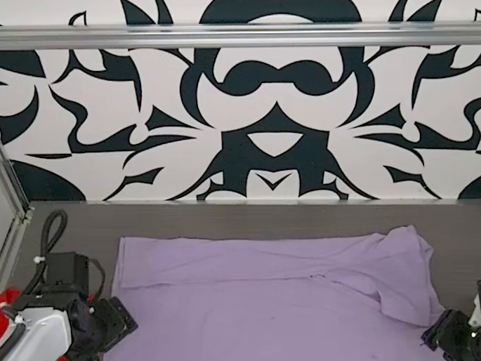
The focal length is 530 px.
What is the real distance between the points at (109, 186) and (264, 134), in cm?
38.8
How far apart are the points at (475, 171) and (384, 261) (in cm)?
32.2
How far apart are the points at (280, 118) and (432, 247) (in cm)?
42.4
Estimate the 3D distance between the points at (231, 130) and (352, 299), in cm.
43.3
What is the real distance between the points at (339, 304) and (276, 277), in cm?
14.0
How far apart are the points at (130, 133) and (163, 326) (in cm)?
42.2
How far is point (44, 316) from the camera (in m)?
0.622
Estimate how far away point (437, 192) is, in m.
1.268
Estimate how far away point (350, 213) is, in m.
1.268
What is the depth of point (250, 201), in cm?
127.3
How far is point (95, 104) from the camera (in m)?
1.083
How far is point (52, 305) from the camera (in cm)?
64.6
